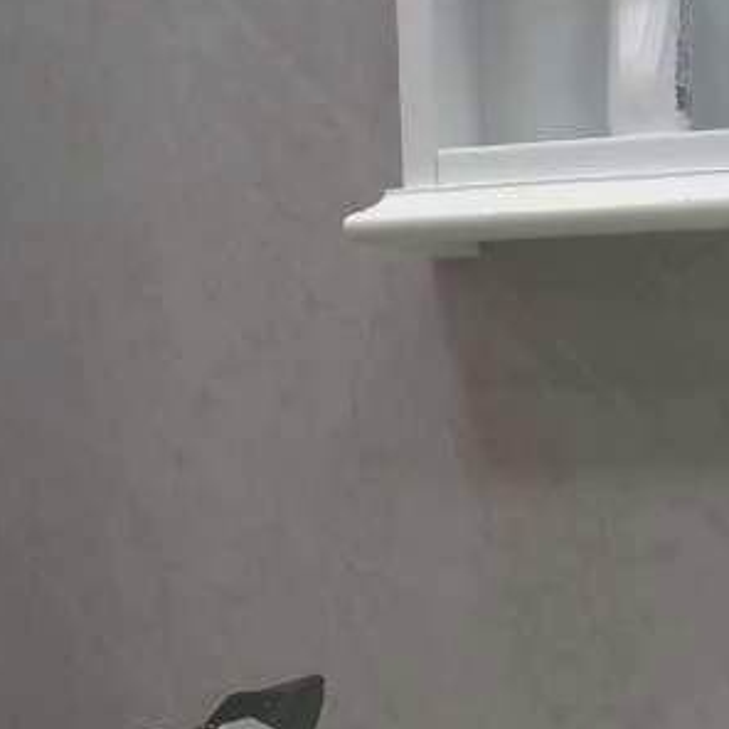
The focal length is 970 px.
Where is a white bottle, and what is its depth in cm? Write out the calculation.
Position in the image: (644, 6)
Edge pixels: (610, 1), (689, 0)
Size in the image = sqrt((689 - 610)^2 + (1 - 0)^2) = 79 px
Actual size: about 3.7 cm
Distance from the camera = focal length * actual size / size in the image = 970 * 3.7 / 79 = 45.4 cm
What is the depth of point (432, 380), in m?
0.56
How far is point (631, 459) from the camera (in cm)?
54.1
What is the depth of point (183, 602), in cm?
62.2
